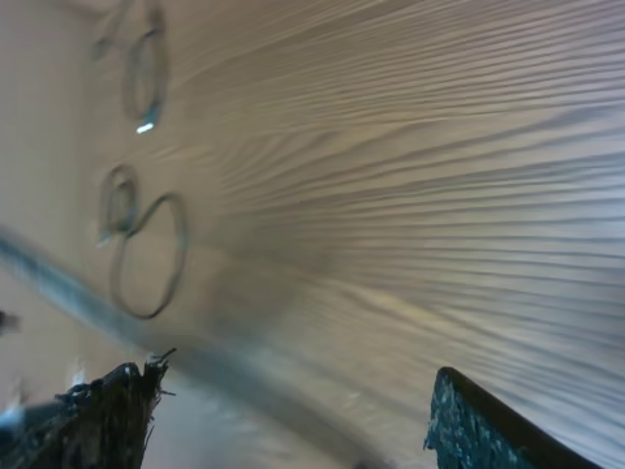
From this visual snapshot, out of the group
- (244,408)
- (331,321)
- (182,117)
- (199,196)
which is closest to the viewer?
(331,321)

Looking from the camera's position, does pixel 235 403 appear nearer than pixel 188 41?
Yes

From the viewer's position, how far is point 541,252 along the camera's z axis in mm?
234

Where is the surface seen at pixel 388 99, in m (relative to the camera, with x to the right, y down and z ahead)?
(0.054, -0.097, 0.305)

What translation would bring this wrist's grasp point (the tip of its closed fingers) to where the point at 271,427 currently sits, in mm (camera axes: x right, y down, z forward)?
(-35, 148, 302)

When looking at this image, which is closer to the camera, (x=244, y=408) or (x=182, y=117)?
(x=244, y=408)

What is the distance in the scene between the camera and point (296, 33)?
0.376 metres

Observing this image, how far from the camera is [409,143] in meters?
0.292

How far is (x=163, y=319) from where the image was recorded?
1.836 feet

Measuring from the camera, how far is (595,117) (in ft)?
0.707

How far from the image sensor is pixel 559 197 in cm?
22.7

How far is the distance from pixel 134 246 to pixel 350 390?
43.9 centimetres

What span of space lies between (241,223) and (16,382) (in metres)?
0.644

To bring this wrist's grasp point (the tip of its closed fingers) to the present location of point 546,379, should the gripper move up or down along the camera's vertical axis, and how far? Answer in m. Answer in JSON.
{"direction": "down", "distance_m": 0.044}

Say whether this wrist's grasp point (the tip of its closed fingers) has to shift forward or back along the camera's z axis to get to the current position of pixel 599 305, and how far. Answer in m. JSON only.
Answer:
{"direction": "forward", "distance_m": 0.119}

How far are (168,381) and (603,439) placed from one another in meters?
0.482

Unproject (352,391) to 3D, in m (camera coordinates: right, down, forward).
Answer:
(0.030, 0.121, 0.327)

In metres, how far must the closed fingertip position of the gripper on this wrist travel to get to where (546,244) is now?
0.190

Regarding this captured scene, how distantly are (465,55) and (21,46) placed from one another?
0.789 m

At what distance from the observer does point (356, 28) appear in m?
0.328

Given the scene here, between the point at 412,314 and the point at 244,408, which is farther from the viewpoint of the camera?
the point at 244,408

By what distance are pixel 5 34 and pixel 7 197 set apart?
0.281m

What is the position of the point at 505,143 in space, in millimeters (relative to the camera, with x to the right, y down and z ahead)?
(111, -52, 247)

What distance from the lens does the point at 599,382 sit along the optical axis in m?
0.214

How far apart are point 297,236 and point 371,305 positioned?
0.313 ft

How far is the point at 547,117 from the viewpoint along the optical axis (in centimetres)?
23.1

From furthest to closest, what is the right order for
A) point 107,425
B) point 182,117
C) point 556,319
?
1. point 182,117
2. point 556,319
3. point 107,425
